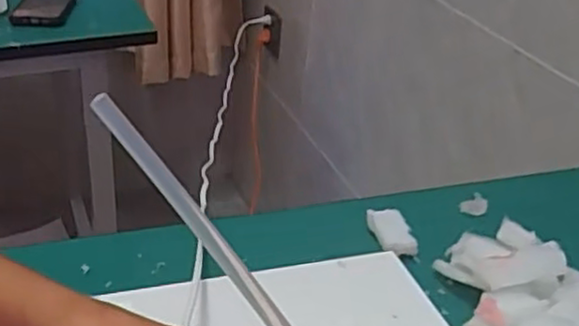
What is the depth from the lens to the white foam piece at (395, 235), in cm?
60.8
